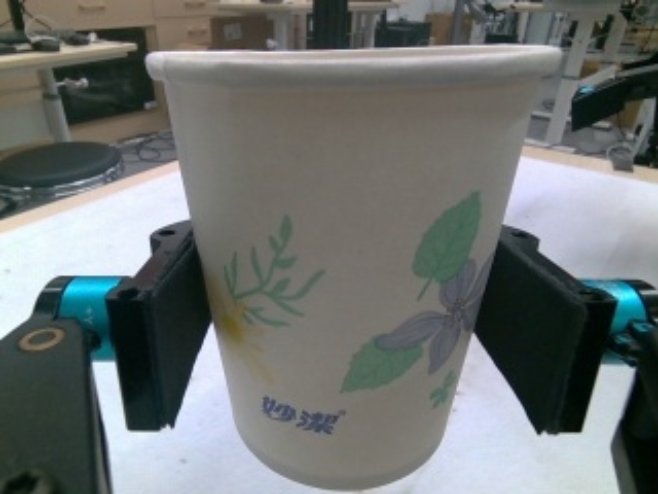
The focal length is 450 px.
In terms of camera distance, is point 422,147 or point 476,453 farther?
point 476,453

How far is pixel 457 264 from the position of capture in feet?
0.238

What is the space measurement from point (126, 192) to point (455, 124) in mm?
429

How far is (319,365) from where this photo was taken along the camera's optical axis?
0.075 meters

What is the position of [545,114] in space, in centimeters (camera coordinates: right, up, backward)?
(156.9, 96.6, -334.3)

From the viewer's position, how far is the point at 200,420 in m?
0.207

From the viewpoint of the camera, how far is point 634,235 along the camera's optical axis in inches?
15.33

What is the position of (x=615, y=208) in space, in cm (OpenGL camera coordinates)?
(26.8, 3.6, -43.5)

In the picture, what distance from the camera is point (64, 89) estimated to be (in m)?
2.323

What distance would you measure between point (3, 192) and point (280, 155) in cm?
122.0

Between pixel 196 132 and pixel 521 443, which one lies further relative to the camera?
pixel 521 443

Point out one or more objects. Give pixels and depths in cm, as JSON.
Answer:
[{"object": "paper cup", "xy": [346, 256], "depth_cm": 6.6}]

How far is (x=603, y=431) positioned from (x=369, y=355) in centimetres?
19.8

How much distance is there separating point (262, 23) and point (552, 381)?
106.88 inches

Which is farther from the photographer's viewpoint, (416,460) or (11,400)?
(416,460)

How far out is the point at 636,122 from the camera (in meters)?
2.904

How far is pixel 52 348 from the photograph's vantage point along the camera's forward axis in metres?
0.059

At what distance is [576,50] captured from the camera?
2342mm
